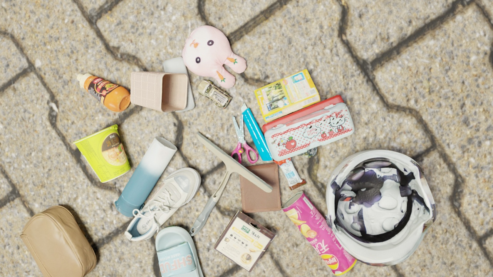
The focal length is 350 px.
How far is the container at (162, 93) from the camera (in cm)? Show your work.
Edges: (130, 91), (187, 91)
Real size parallel to the image plane ≈ 13.8 cm
Apparent size = 187 - 130 = 57 px
Depth = focal length · real size / apparent size = 350 · 13.8 / 57 = 84.7 cm
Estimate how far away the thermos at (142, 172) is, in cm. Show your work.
Edges: (167, 140), (122, 214)
Real size parallel to the image plane ≈ 22.3 cm
Apparent size = √((167 - 122)² + (214 - 140)²) = 87 px
Depth = focal length · real size / apparent size = 350 · 22.3 / 87 = 89.7 cm
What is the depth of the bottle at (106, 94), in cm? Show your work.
Edges: (77, 75), (129, 105)
Real size parallel to the image plane ≈ 15.2 cm
Apparent size = √((129 - 77)² + (105 - 75)²) = 60 px
Depth = focal length · real size / apparent size = 350 · 15.2 / 60 = 88.7 cm
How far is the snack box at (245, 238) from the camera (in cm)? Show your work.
Edges: (257, 222), (231, 260)
Real size parallel to the image plane ≈ 11.8 cm
Apparent size = √((257 - 231)² + (260 - 222)²) = 46 px
Depth = focal length · real size / apparent size = 350 · 11.8 / 46 = 89.8 cm
